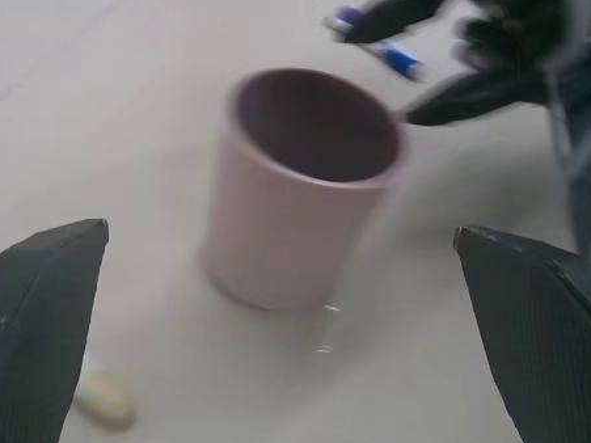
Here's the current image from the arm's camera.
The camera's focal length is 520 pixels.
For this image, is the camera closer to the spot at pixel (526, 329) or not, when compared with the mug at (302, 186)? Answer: yep
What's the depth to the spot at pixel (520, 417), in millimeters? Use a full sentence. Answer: Measured from the camera, the spot at pixel (520, 417) is 85 mm away.
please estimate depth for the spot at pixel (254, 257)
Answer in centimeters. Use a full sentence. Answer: The depth of the spot at pixel (254, 257) is 22.3 cm.
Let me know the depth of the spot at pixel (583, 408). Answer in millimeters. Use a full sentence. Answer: Measured from the camera, the spot at pixel (583, 408) is 70 mm away.
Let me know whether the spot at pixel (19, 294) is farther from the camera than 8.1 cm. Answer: nope
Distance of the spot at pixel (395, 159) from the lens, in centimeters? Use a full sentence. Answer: The camera is separated from the spot at pixel (395, 159) by 20.7 cm.
